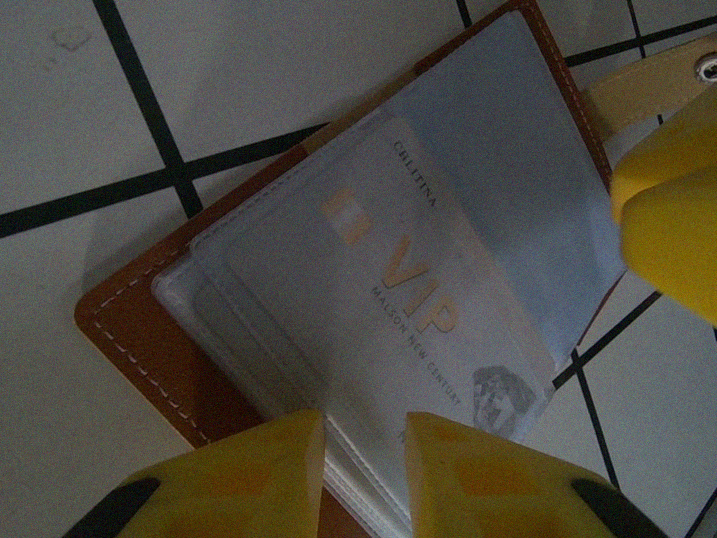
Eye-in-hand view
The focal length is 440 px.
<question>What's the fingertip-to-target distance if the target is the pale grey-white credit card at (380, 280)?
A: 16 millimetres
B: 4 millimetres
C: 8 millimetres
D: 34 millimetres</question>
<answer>D</answer>
